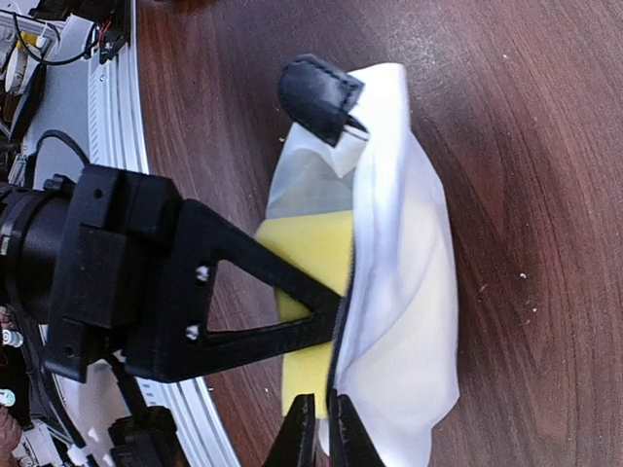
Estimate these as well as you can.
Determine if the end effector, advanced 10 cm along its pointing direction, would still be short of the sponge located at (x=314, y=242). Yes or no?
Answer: No
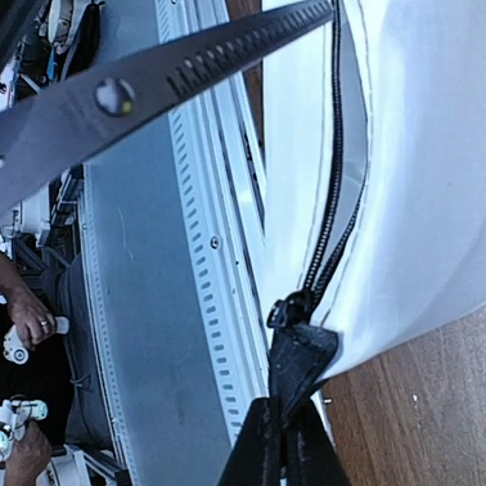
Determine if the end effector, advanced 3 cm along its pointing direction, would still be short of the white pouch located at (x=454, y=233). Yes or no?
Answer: No
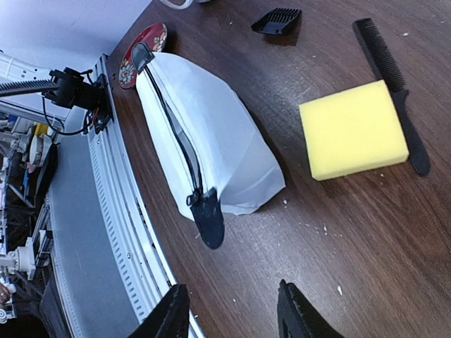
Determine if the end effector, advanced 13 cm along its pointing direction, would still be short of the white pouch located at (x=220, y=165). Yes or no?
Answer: No
